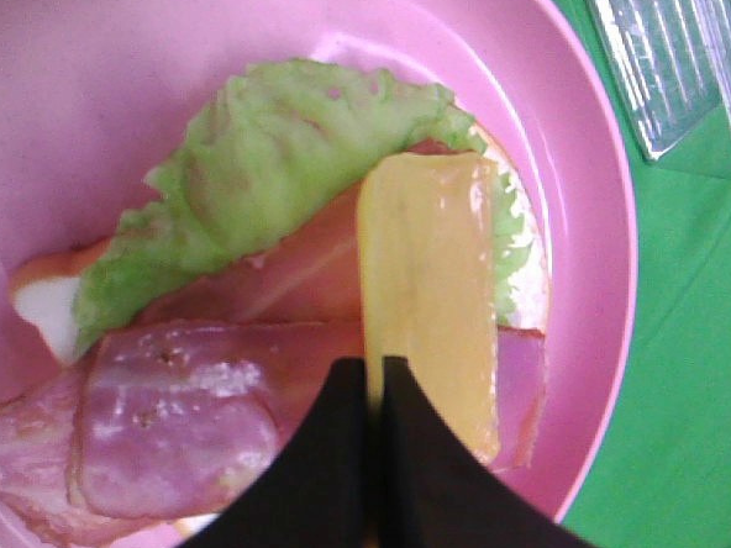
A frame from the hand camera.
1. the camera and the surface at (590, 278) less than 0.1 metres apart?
no
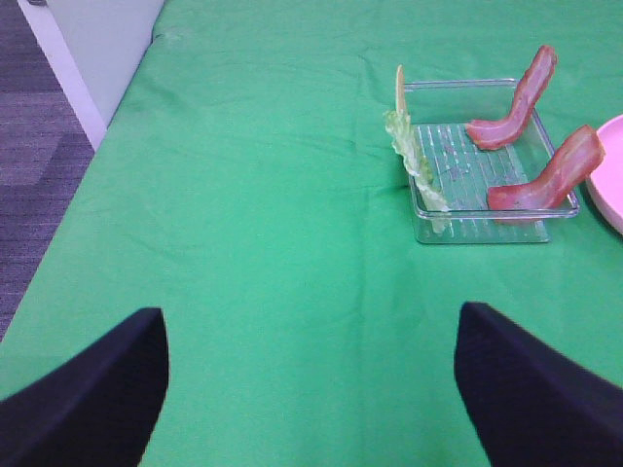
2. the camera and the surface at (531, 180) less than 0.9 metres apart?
yes
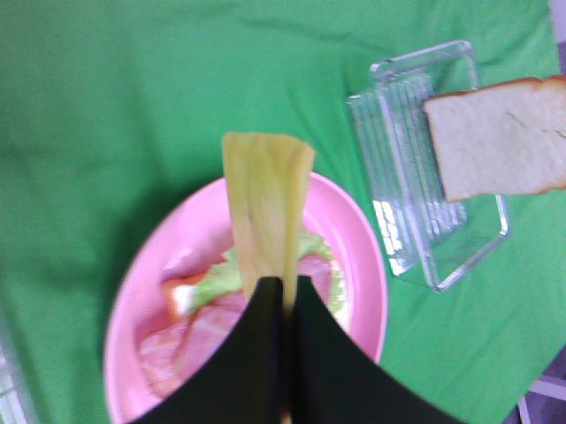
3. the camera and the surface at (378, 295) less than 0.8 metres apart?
yes
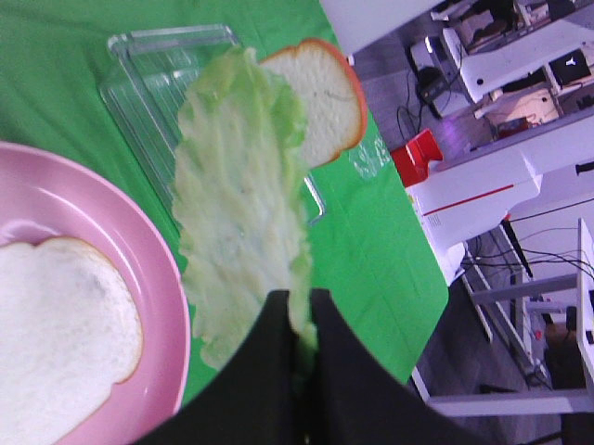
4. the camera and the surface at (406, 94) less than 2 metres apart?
no
